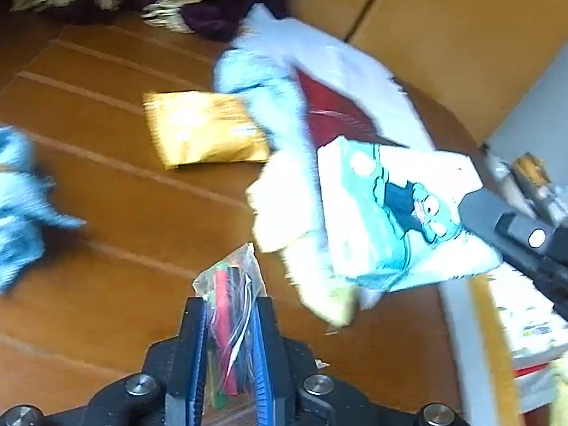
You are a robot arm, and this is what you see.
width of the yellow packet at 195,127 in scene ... 7.2 centimetres
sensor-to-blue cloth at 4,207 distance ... 14.9 centimetres
